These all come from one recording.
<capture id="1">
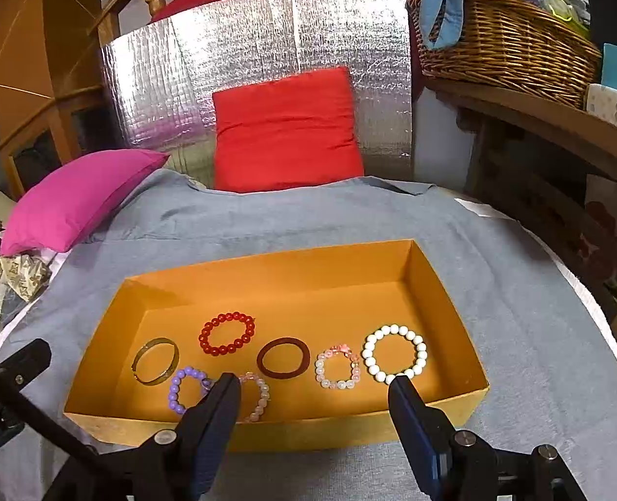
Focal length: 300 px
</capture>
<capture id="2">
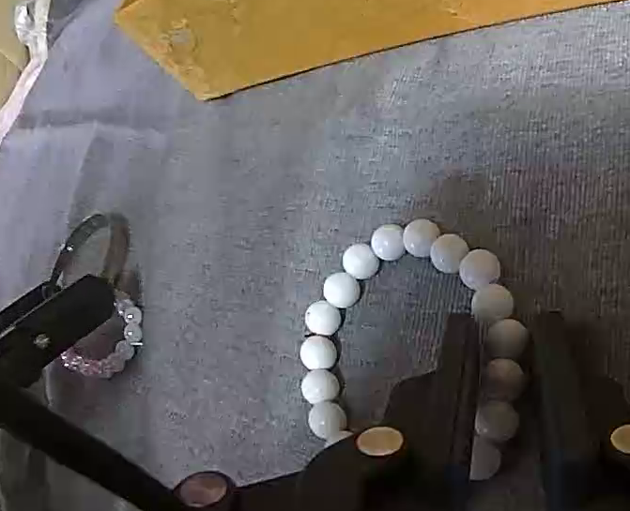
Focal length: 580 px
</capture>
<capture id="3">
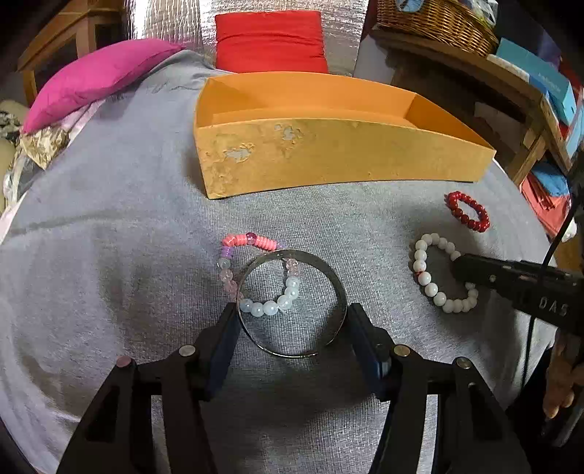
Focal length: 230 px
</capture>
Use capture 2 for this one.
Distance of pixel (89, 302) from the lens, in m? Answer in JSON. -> {"result_m": 0.215}
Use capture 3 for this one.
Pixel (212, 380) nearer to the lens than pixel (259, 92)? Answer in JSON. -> {"result": true}
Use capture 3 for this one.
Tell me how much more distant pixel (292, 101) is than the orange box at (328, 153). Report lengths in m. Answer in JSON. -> {"result_m": 0.125}
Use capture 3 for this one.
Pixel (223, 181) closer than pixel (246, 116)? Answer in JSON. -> {"result": true}
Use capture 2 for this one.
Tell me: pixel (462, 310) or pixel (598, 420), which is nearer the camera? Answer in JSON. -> {"result": "pixel (598, 420)"}
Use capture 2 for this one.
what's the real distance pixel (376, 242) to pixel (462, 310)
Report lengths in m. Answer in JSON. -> {"result_m": 0.031}
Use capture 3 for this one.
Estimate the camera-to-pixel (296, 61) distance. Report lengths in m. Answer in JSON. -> {"result_m": 0.560}
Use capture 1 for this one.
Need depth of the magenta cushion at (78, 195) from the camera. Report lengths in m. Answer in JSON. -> {"result_m": 0.471}
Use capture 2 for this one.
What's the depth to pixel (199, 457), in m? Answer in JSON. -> {"result_m": 0.174}
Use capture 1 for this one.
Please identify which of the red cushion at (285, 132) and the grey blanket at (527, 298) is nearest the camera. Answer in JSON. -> {"result": "grey blanket"}
